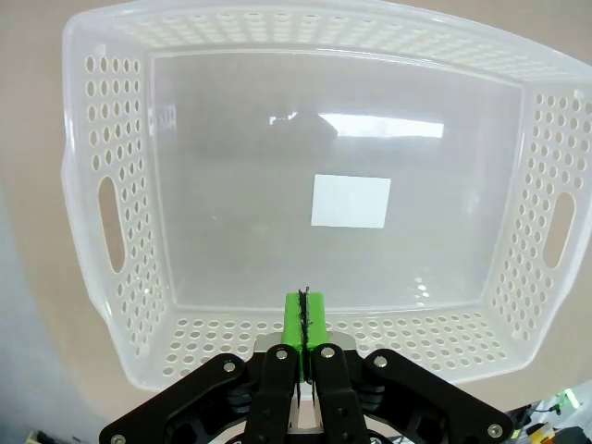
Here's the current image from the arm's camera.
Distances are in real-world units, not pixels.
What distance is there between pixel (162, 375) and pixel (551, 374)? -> 463 mm
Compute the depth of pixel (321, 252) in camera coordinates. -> 229 mm
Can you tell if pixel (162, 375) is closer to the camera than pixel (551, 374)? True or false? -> True
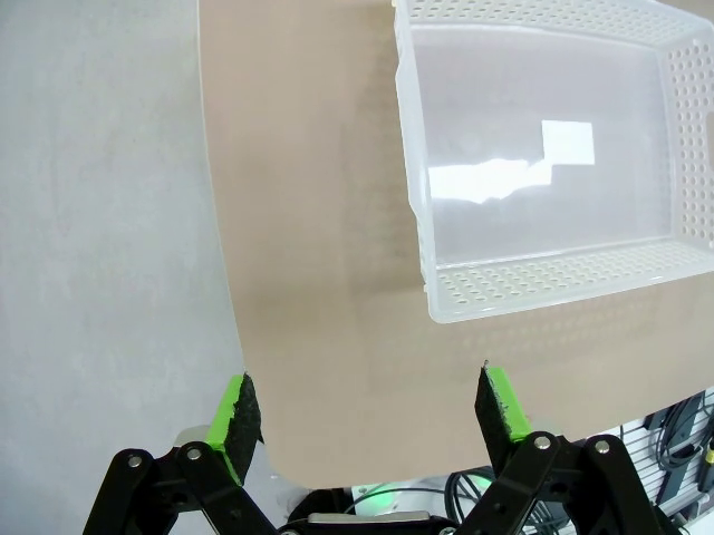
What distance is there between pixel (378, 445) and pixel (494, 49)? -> 342 mm
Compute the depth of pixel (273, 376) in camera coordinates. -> 316 mm
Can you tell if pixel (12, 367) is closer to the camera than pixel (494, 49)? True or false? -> False
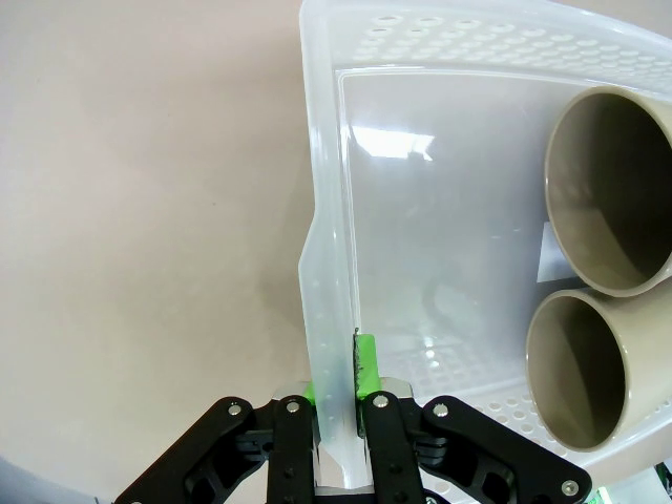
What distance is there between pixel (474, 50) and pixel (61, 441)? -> 429 mm
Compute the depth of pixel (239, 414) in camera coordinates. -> 103 mm
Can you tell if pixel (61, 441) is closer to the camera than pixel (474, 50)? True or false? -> False
